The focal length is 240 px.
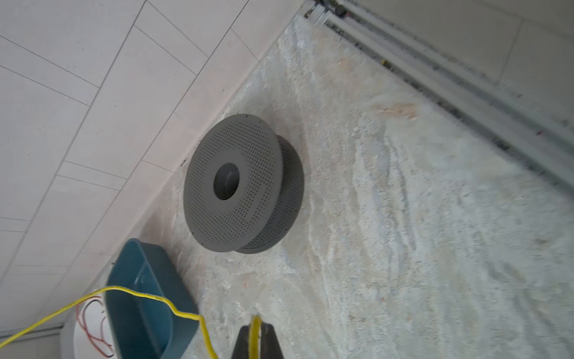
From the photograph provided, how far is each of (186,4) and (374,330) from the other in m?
0.499

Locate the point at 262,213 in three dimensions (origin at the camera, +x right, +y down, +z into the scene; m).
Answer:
(-0.034, 0.043, 0.303)

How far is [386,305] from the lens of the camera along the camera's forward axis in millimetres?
270

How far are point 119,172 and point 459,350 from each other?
616mm

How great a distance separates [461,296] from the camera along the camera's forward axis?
0.245 meters

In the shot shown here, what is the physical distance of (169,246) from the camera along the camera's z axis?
1.580ft

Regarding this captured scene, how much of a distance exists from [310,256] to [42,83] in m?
0.466

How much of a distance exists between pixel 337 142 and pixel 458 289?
0.687ft

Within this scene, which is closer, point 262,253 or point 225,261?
point 262,253

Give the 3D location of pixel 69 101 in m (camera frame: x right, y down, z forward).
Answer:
(-0.357, -0.121, 0.359)

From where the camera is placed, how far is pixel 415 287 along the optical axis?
0.865ft

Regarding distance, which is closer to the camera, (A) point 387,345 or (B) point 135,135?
(A) point 387,345

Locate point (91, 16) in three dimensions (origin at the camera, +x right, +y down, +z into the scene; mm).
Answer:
(-272, -212, 319)

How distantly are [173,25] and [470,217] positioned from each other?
47.0cm

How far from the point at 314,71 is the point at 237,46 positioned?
0.543ft

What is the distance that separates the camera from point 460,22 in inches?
11.99

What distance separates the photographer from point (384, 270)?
28.1cm

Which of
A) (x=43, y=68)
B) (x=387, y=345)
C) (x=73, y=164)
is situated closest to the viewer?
(x=387, y=345)

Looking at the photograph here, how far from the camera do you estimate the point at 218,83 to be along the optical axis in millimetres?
487

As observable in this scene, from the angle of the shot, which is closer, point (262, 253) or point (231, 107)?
point (262, 253)

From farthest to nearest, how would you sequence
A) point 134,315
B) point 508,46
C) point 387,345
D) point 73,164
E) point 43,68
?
point 134,315 → point 73,164 → point 43,68 → point 508,46 → point 387,345

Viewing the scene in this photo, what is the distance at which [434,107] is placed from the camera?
306mm

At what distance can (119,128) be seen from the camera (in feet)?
1.411
